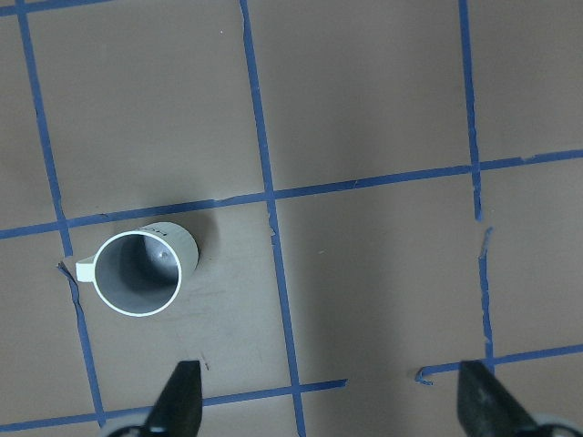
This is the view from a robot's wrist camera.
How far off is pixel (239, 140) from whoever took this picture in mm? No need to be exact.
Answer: 479
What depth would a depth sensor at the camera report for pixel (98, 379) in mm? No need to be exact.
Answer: 509
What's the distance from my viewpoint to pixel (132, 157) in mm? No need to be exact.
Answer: 478
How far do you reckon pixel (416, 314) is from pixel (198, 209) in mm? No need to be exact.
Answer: 288
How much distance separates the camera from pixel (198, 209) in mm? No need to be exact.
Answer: 488
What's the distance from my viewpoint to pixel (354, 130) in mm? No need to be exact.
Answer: 480
